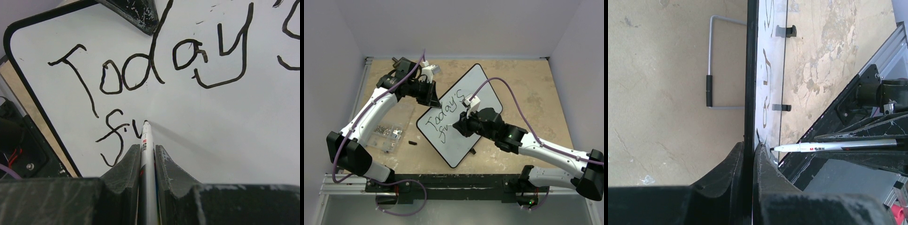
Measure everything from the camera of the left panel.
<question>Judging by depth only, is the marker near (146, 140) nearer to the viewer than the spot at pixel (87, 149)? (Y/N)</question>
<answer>Y.</answer>
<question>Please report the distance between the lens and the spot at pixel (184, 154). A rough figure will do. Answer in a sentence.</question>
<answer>The spot at pixel (184, 154) has a depth from the camera of 20 centimeters.</answer>
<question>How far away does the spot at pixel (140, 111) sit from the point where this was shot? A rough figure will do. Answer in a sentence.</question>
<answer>Relative to the camera, the spot at pixel (140, 111) sits at a depth of 19 centimeters.</answer>
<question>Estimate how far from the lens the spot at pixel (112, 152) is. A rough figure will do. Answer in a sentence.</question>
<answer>Measured from the camera, the spot at pixel (112, 152) is 22 centimeters away.</answer>
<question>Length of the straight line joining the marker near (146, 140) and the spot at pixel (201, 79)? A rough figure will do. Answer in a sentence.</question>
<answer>The direct distance between the marker near (146, 140) and the spot at pixel (201, 79) works out to 7 centimeters.</answer>
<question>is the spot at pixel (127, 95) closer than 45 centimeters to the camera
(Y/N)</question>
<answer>Y.</answer>
